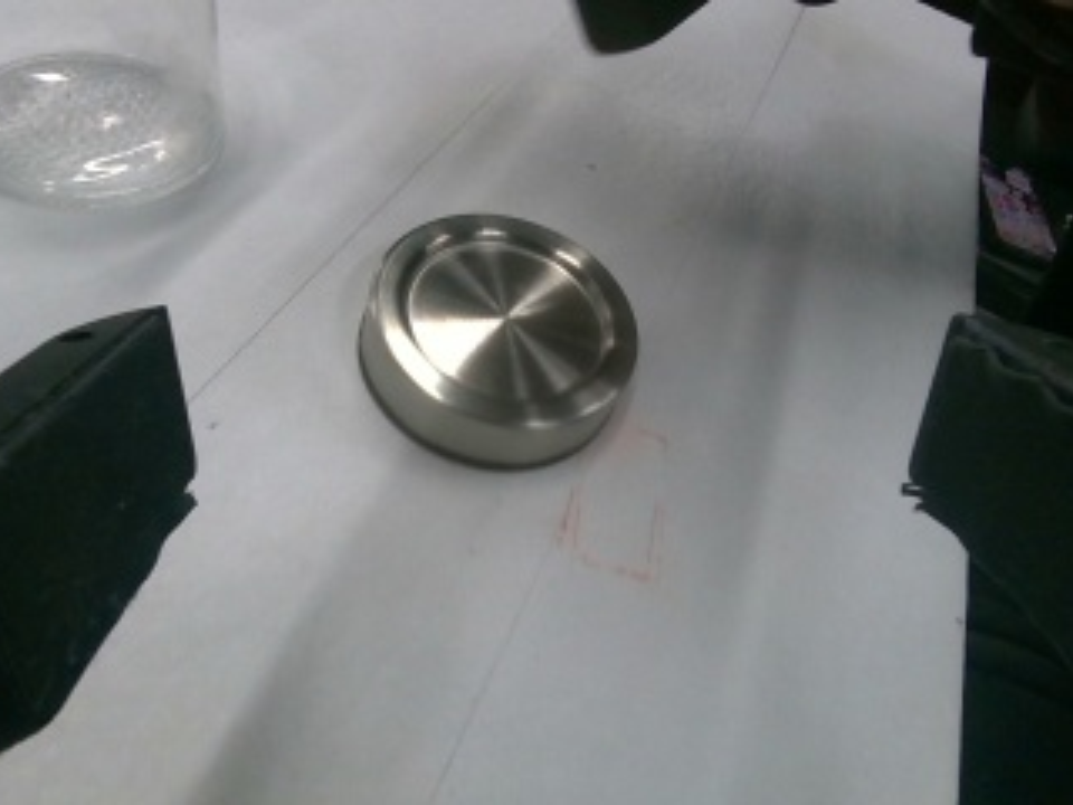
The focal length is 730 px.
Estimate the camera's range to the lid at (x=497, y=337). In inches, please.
It's 7.3 inches away.
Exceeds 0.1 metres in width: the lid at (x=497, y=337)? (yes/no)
no
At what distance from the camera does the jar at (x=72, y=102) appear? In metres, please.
0.205 metres or so.
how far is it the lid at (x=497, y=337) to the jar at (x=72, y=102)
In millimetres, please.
Roughly 141 millimetres.
